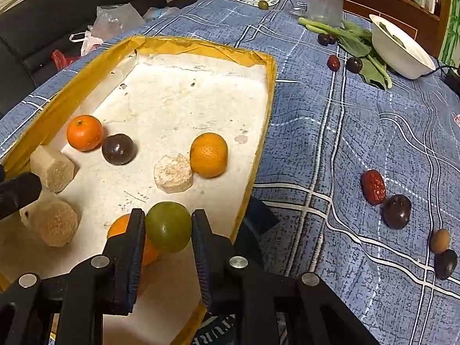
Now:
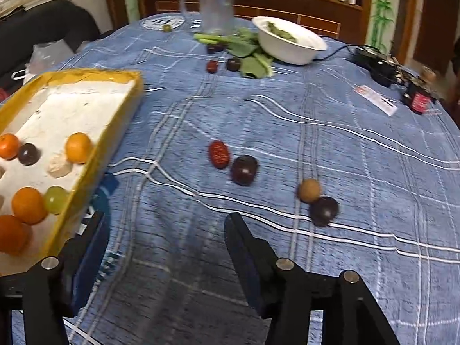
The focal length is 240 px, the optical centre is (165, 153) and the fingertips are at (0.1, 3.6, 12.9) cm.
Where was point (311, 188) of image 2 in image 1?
[443, 239]
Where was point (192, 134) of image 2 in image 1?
[349, 156]
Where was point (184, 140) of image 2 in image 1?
[343, 164]
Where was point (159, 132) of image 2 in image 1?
[323, 152]
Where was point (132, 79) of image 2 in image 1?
[262, 63]
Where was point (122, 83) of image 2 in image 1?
[246, 65]
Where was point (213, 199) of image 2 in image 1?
[371, 246]
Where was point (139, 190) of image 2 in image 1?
[321, 243]
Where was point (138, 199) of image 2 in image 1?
[319, 256]
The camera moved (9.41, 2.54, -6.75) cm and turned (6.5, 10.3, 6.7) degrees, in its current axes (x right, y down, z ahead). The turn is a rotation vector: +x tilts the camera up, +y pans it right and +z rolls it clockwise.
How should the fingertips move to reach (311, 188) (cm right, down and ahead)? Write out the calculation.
Same point in image 1: (443, 239)
Lens distortion: too large to triangulate
Depth ≈ 17.7 cm
Right of the camera ≈ 12.6 cm
Down from the camera ≈ 3.0 cm
From the fingertips = (right, down, depth) − fingertips = (12.6, 3.0, 17.7) − (0.1, 3.6, 12.9) = (12.5, -0.6, 4.8) cm
If I closed now, would that point be between the fingertips? no
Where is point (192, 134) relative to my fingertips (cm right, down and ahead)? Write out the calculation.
Same point in image 1: (349, 156)
Lens distortion: too large to triangulate
Depth ≈ 24.9 cm
Right of the camera = (x − centre x) × depth ÷ focal length = (192 − 165) × 24.9 ÷ 240 = 2.8 cm
Down from the camera = (y − centre y) × depth ÷ focal length = (134 − 153) × 24.9 ÷ 240 = -2.0 cm
From the fingertips = (right, down, depth) − fingertips = (2.8, -2.0, 24.9) − (0.1, 3.6, 12.9) = (2.7, -5.6, 12.0) cm
If I closed now, would that point be between the fingertips? no
